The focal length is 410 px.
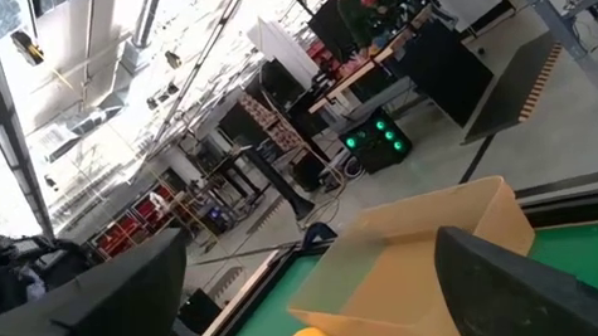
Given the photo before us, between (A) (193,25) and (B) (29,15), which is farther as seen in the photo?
(A) (193,25)

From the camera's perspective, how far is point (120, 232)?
4879 millimetres

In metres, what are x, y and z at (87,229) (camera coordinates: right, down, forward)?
(-2.556, 0.744, 4.779)

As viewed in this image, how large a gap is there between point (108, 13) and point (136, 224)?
2437 millimetres

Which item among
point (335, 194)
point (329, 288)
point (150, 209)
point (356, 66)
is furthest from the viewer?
point (150, 209)

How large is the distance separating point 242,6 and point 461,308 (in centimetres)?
547.5

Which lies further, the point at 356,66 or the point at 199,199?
the point at 199,199

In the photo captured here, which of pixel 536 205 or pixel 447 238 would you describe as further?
pixel 536 205

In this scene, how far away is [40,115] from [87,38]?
1.088 metres

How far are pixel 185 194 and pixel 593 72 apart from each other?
4199 mm

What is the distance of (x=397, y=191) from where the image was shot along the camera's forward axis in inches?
125.12

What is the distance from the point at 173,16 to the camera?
498.9 cm

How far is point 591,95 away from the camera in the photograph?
2.339m

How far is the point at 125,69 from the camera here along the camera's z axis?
5.025 m

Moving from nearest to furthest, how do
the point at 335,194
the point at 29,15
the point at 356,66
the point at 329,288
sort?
the point at 329,288 < the point at 29,15 < the point at 356,66 < the point at 335,194

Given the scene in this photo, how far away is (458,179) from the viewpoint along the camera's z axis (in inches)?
104.69

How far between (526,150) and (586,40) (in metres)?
1.194

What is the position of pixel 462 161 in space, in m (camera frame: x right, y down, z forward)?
(1.075, -0.040, 2.809)

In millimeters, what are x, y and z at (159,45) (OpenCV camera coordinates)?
(-1764, -1534, 5103)

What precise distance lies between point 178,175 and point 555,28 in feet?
13.448

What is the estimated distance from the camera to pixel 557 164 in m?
2.063

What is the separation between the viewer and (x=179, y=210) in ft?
16.788

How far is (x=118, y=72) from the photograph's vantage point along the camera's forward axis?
502.8 centimetres
